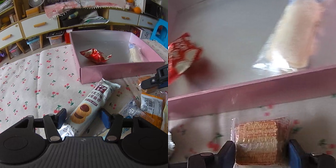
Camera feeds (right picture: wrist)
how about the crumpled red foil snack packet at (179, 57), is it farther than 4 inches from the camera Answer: yes
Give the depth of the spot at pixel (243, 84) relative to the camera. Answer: 6 inches
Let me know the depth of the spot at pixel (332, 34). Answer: 8 inches
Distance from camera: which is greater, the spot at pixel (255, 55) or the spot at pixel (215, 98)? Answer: the spot at pixel (255, 55)
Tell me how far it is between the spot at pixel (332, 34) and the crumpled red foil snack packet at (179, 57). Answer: 6 inches
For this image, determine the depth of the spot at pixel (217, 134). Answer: 7 inches
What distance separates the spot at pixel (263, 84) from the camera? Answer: 6 inches
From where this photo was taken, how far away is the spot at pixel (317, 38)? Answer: 8 inches
